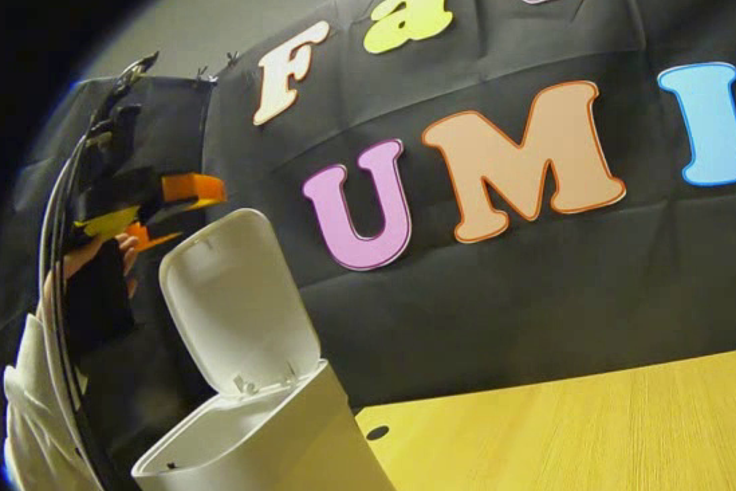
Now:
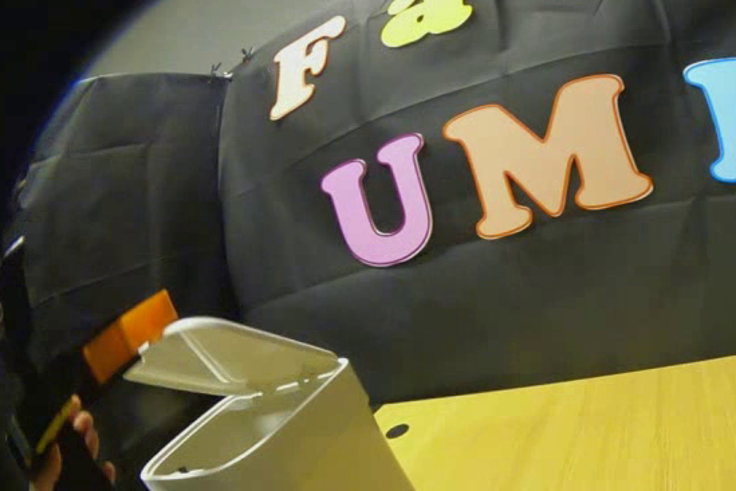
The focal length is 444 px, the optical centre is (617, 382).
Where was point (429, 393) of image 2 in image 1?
[409, 395]
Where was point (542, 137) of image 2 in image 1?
[518, 143]
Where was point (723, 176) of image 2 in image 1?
[694, 179]
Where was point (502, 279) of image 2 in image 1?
[480, 282]
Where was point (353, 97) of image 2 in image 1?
[335, 102]
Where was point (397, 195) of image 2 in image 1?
[377, 199]
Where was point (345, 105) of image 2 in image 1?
[327, 110]
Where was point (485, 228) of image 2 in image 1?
[463, 232]
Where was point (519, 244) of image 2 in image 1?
[497, 248]
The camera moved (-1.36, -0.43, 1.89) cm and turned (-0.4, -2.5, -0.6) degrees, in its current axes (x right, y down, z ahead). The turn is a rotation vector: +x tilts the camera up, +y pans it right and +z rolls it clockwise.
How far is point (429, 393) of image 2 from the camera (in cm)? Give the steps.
Same point in image 1: (409, 395)
Lens distortion: too large to triangulate
Depth ≈ 118.5 cm
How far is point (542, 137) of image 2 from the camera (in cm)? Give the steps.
Same point in image 1: (518, 143)
Lens distortion: too large to triangulate
Depth ≈ 85.6 cm
